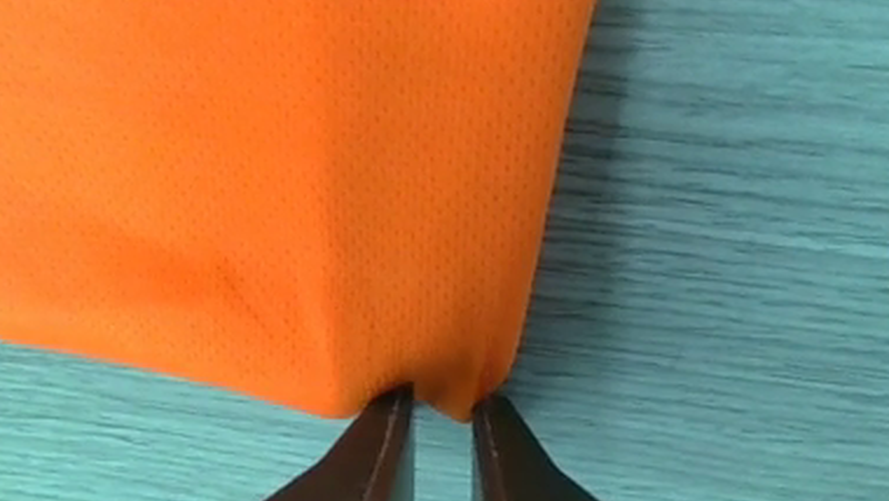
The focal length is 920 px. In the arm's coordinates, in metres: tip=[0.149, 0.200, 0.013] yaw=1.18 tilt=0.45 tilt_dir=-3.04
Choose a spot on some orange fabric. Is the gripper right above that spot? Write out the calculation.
Orange fabric: pixel (157, 59)
Spot straight below the gripper: (438, 414)
Offset right in the picture ~ -0.040 m
Offset up in the picture ~ 0.055 m
Picture right, in the arm's axes = (cos(yaw), sin(yaw)) = (cos(1.18), sin(1.18)) = (0.381, 0.925)
Picture up, in the arm's axes = (-sin(yaw), cos(yaw)) = (-0.925, 0.381)
Move = offset right * picture right + offset up * picture up = -0.040 * (0.381, 0.925) + 0.055 * (-0.925, 0.381) = (-0.066, -0.016) m
Goal = tip + move = (0.149, 0.200) + (-0.066, -0.016) = (0.083, 0.184) m
Length of the move = sqrt((-0.066)**2 + (-0.016)**2) = 0.068 m
Lined up (within 0.02 m)? 0.068 >= 0.02, so no
